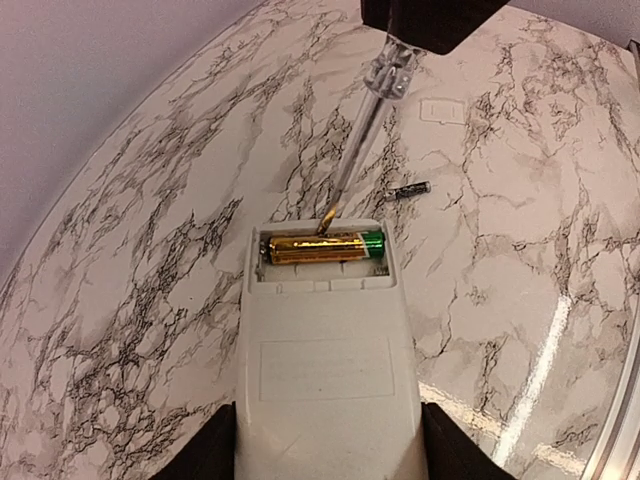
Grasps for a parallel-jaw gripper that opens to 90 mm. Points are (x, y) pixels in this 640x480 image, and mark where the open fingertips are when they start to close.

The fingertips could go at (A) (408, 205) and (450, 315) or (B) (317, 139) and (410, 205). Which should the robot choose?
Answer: B

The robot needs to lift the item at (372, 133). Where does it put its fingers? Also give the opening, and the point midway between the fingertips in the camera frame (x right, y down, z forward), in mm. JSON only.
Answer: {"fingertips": [[345, 126], [355, 218]], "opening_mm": 43, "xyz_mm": [8, -28, 116]}

